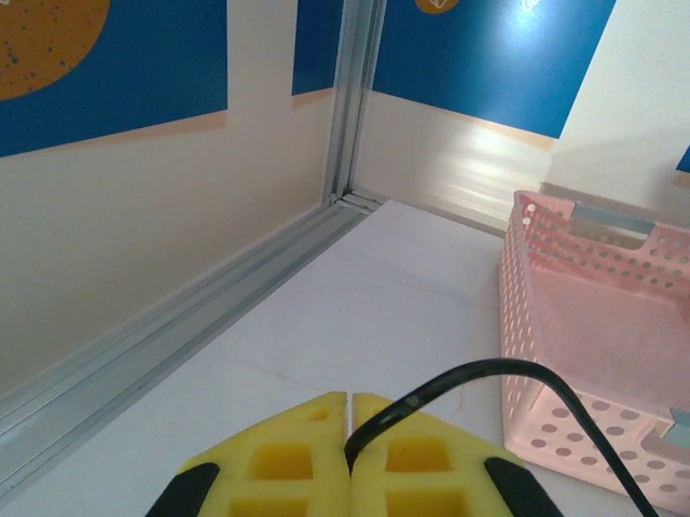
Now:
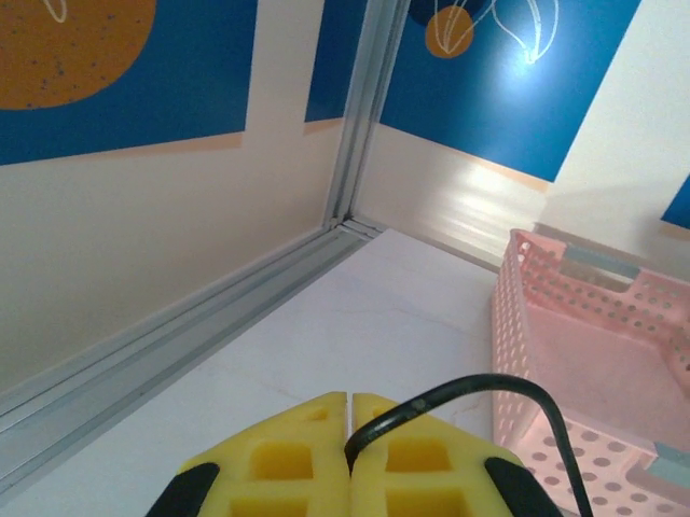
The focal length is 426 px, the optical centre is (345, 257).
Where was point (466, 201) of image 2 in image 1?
[468, 166]
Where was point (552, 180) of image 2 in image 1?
[557, 136]
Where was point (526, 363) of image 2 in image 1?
[532, 333]
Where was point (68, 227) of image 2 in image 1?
[49, 224]
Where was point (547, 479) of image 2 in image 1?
[558, 451]
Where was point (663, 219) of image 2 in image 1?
[678, 168]
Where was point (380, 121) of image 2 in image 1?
[372, 88]
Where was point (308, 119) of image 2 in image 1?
[296, 91]
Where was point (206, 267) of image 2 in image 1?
[203, 254]
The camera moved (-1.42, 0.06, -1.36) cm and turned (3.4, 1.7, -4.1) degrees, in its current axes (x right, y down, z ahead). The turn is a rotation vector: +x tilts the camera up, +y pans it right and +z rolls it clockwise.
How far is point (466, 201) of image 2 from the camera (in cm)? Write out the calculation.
In image 1: (468, 166)
Lens distortion: small
Corrected for the turn = (468, 166) rotated by (-3.4, -1.7, 4.1) degrees = (458, 201)
Disparity in x = 458 - 466 = -8 px, too small to triangulate
Depth by eye ≈ 58.9 cm
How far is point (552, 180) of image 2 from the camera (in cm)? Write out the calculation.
In image 1: (557, 136)
Lens distortion: small
Corrected for the turn = (557, 136) rotated by (-3.4, -1.7, 4.1) degrees = (546, 179)
Disparity in x = 546 - 552 = -6 px, too small to triangulate
Depth by eye ≈ 52.8 cm
